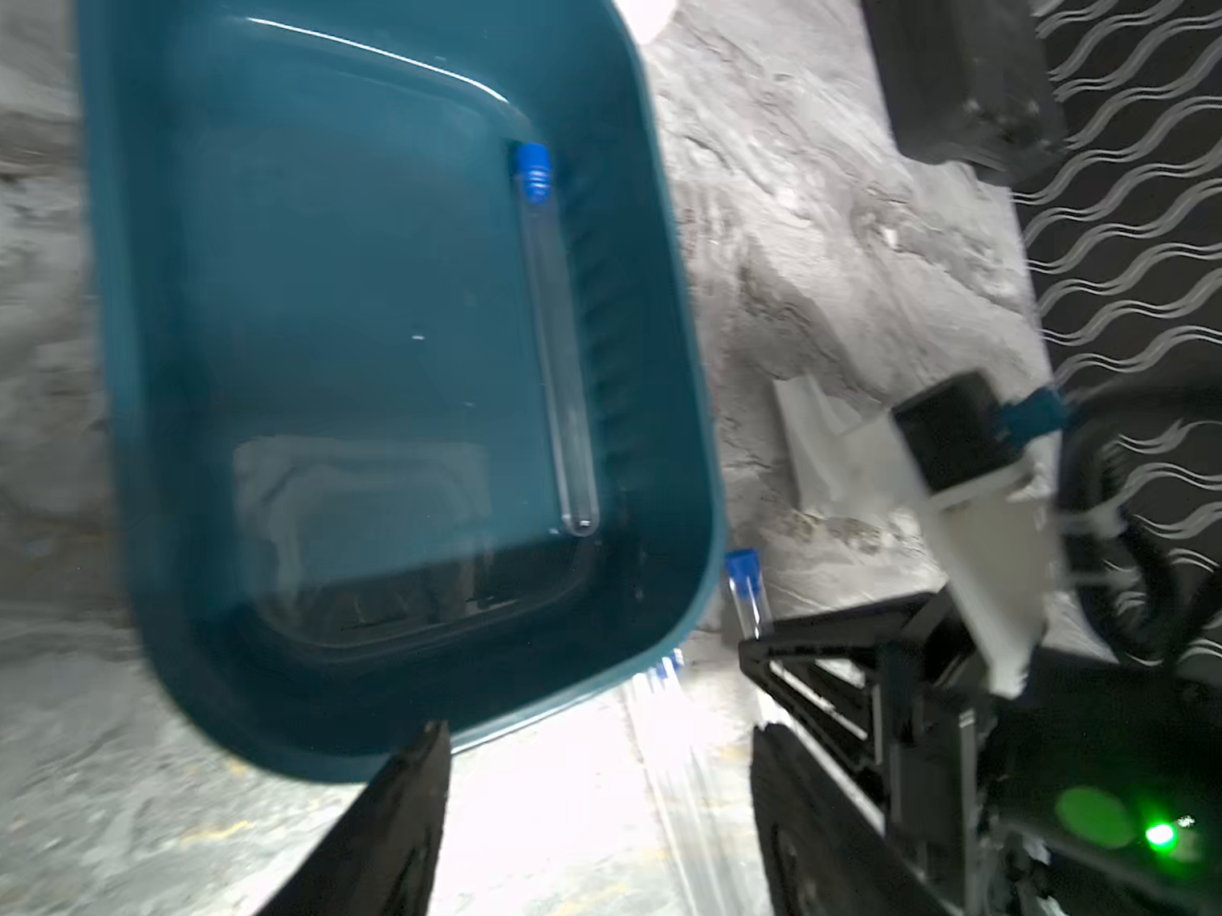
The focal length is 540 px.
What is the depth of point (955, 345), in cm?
47.1
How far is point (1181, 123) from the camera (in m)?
0.537
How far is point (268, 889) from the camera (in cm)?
15.8
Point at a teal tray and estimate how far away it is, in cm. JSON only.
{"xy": [680, 332], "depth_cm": 20.2}
